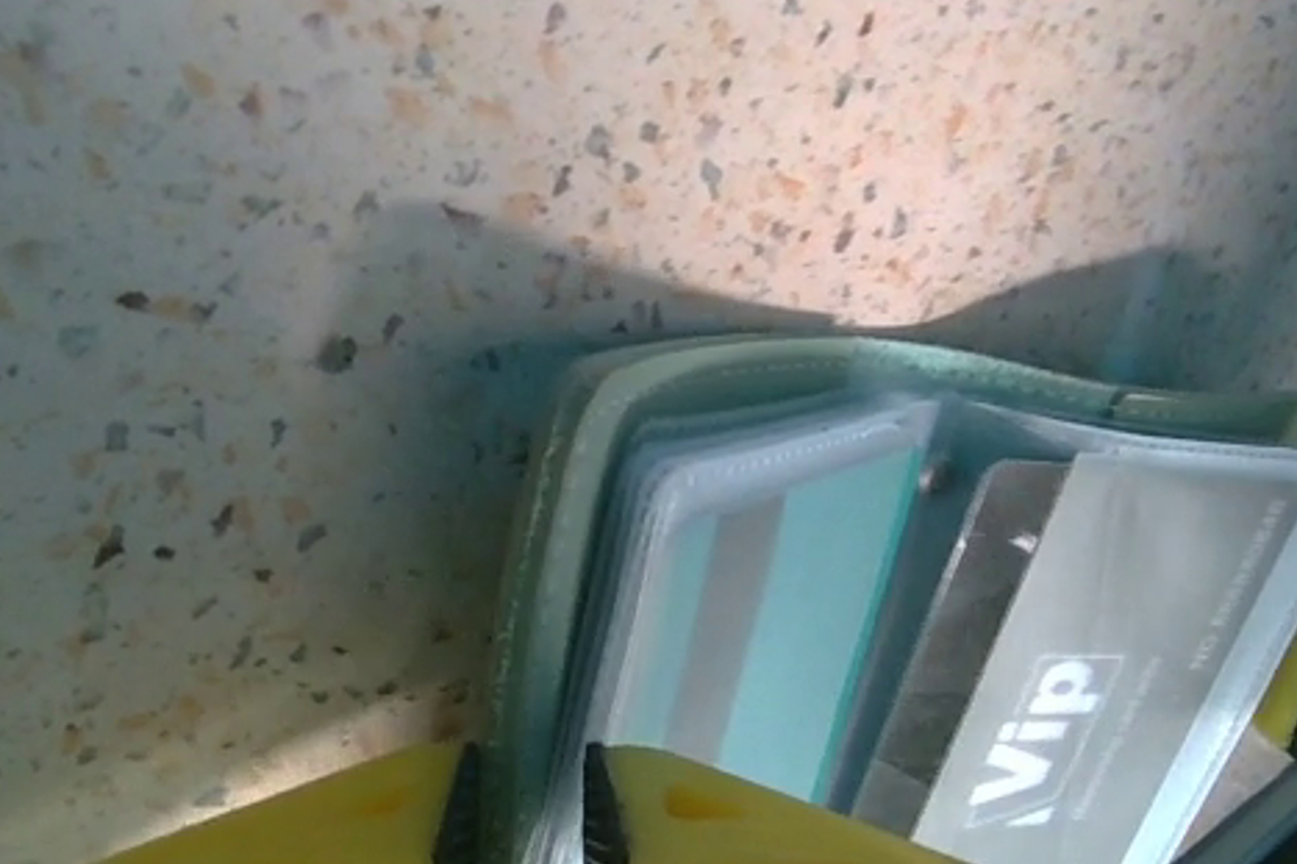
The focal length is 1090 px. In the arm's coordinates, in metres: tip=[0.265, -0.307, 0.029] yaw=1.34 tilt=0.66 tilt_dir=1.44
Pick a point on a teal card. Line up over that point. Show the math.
Teal card: at (812, 601)
Going straight down, the gripper lands at: (512, 778)
Offset right in the image ≈ 0.043 m
Offset up in the image ≈ 0.000 m
Image right, in the arm's axes = (cos(yaw), sin(yaw)) = (cos(1.34), sin(1.34)) = (0.229, 0.973)
Image up, in the arm's axes = (-sin(yaw), cos(yaw)) = (-0.973, 0.229)
Move = offset right * image right + offset up * image up = 0.043 * (0.229, 0.973) + 0.000 * (-0.973, 0.229) = (0.010, 0.042) m
Goal = tip + move = (0.265, -0.307) + (0.010, 0.042) = (0.275, -0.265) m
Length of the move = sqrt(0.010^2 + 0.042^2) = 0.043 m
Lined up already (within 0.02 m)? 0.043 >= 0.02, so no
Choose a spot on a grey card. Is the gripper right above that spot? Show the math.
Grey card: at (1117, 668)
Going straight down, the gripper lands at: (512, 778)
Offset right in the image ≈ 0.082 m
Offset up in the image ≈ -0.017 m, after correcting for the viewing angle (in raw pixels, the point is above the landing spot)
Image right, in the arm's axes = (cos(yaw), sin(yaw)) = (cos(1.34), sin(1.34)) = (0.229, 0.973)
Image up, in the arm's axes = (-sin(yaw), cos(yaw)) = (-0.973, 0.229)
Move = offset right * image right + offset up * image up = 0.082 * (0.229, 0.973) + (-0.017) * (-0.973, 0.229) = (0.035, 0.076) m
Goal = tip + move = (0.265, -0.307) + (0.035, 0.076) = (0.300, -0.231) m
Length of the move = sqrt(0.035^2 + 0.076^2) = 0.084 m
Lined up (within 0.02 m)? 0.084 >= 0.02, so no
